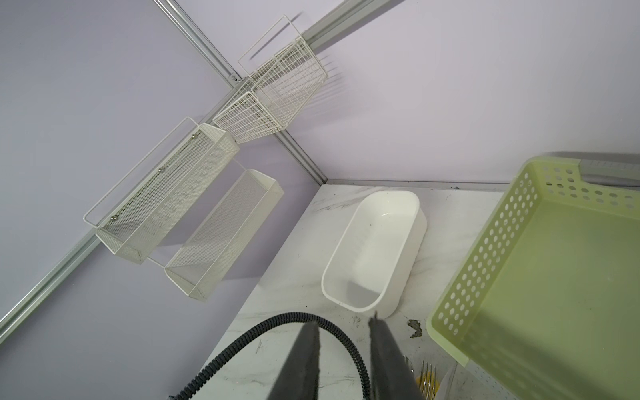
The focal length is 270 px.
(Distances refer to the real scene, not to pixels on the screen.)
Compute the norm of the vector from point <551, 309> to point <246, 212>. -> About 70.5 centimeters.
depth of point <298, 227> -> About 88.8 centimeters.
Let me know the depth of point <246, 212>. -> About 81.2 centimeters.
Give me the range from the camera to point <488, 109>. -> About 40.7 centimeters.
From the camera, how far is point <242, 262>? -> About 86.7 centimeters.
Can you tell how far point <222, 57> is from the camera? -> About 76.6 centimeters.
